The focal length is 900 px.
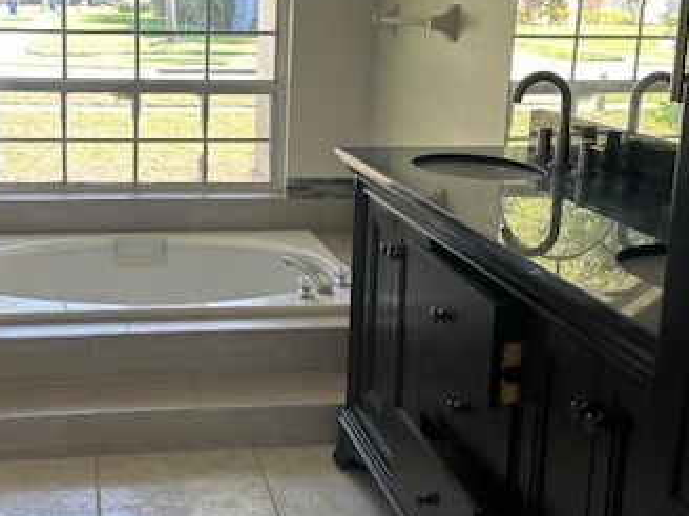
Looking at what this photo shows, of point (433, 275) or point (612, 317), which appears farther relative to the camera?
point (433, 275)

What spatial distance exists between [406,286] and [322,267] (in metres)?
1.32

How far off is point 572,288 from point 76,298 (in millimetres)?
2497

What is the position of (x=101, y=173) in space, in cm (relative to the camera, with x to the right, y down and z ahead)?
(-104, -36, 374)

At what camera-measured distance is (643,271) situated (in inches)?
59.7

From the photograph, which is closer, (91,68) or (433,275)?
(433,275)

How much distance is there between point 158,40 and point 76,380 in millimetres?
1607

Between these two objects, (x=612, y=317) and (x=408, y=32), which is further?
(x=408, y=32)

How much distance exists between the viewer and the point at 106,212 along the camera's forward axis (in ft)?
12.0

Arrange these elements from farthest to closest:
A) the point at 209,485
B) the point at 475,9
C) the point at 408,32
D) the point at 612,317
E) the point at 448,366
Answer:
the point at 408,32, the point at 475,9, the point at 209,485, the point at 448,366, the point at 612,317

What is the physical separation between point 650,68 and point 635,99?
3.4 inches

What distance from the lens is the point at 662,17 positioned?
208 cm

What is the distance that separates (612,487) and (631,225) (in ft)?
2.02

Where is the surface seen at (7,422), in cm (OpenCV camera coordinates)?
(-95, 47, 247)

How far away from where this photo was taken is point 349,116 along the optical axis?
3888 millimetres

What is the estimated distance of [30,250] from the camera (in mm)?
3389

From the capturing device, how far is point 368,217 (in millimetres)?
2323

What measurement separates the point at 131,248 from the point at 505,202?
1959 mm

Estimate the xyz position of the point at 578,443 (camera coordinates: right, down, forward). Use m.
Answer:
(0.34, 0.28, 1.44)

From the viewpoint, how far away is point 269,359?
9.37 ft

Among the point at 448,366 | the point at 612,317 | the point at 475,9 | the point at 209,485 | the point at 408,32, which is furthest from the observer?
the point at 408,32

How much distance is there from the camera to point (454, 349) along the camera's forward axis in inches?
70.5

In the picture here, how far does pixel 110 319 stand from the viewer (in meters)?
2.78
